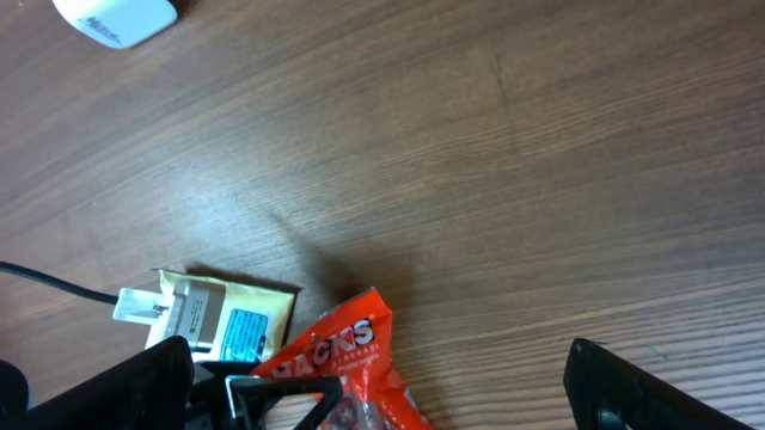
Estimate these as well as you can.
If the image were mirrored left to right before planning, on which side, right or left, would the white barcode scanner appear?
Right
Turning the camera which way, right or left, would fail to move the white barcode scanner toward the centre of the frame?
Right
